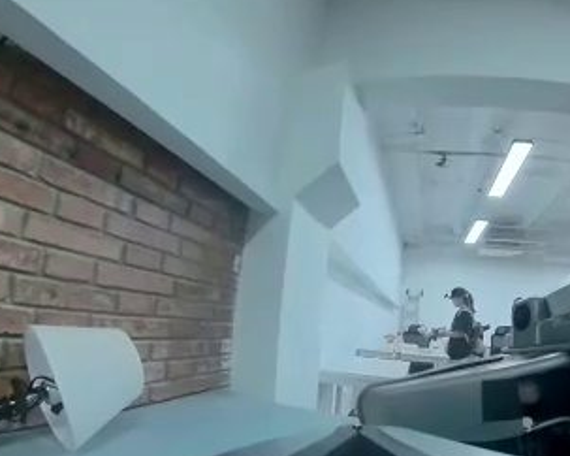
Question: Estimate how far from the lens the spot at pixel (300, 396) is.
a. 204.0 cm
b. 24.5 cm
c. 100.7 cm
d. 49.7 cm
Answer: c

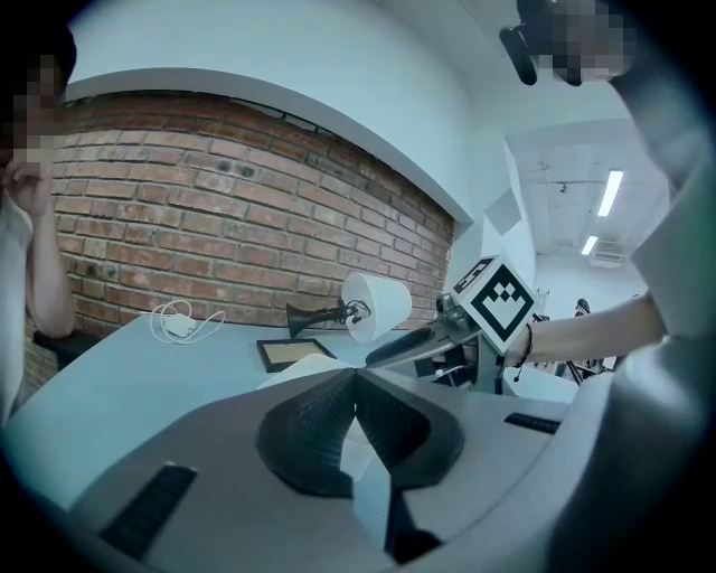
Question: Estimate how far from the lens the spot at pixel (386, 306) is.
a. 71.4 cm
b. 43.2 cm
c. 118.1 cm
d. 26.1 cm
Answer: b

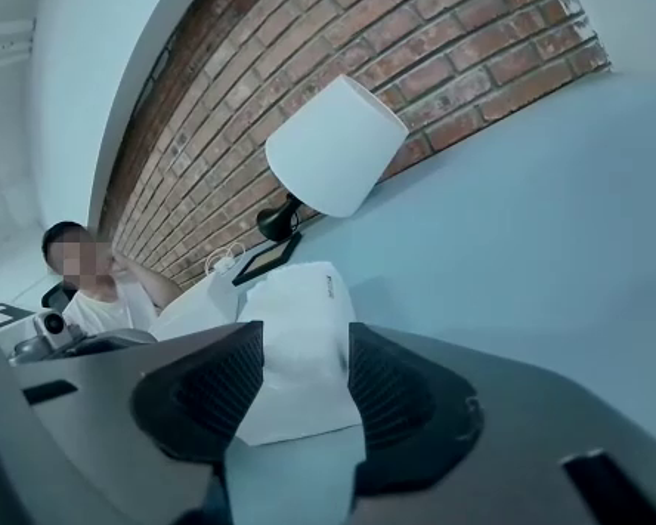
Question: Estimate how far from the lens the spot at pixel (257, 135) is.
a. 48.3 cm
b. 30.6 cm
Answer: a

